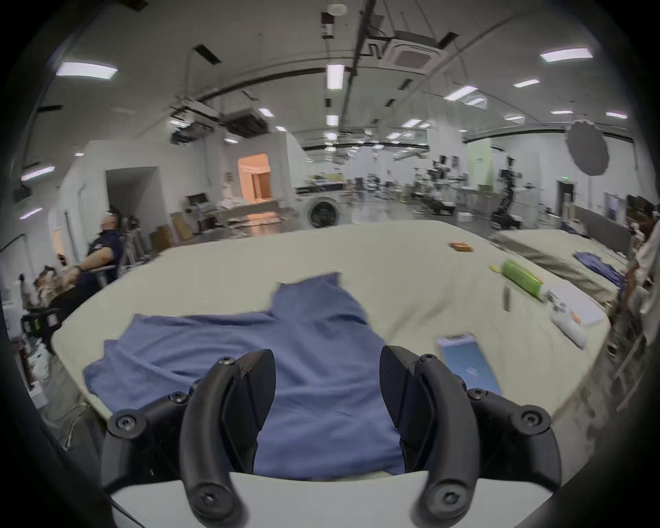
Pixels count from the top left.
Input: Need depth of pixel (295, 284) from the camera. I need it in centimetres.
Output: About 51.6 centimetres
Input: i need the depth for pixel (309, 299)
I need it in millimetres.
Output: About 448 millimetres
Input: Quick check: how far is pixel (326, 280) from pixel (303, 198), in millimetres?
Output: About 1896 millimetres
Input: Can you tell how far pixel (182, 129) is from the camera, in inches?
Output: About 154.6 inches
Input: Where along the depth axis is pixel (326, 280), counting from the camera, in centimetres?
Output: About 50.7 centimetres
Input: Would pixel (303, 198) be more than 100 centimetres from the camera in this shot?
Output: Yes
